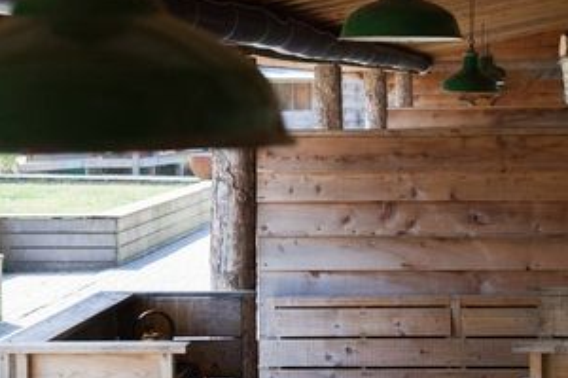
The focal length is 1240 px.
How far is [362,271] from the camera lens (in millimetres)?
7953

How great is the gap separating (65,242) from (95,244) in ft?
1.49

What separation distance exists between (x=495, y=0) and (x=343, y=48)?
6.69 ft

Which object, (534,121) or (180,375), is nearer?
(180,375)

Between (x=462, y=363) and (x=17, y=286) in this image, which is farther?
(x=17, y=286)

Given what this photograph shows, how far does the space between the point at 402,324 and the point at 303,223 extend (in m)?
0.90

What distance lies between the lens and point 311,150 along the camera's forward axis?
7.94 metres

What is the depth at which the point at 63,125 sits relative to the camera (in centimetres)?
140

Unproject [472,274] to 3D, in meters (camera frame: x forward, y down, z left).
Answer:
(7.83, 0.55, -1.19)

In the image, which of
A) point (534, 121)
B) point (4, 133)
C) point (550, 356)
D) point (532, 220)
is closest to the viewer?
point (4, 133)

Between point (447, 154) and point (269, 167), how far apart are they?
3.73 feet

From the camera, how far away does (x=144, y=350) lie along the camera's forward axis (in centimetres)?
517

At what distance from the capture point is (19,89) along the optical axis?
55.6 inches

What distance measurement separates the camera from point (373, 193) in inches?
310

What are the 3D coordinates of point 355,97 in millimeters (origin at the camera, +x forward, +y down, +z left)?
(29031, -2147, -1662)

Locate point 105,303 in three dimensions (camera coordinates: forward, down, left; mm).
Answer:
(6545, 595, 927)

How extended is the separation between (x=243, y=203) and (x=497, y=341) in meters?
2.17

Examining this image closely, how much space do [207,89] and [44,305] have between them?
46.8 ft

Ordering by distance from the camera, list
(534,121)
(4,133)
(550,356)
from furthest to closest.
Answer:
(534,121), (550,356), (4,133)

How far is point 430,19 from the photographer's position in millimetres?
5139

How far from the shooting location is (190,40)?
5.09ft

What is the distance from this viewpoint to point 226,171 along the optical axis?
8852 millimetres

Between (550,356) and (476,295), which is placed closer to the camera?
(550,356)
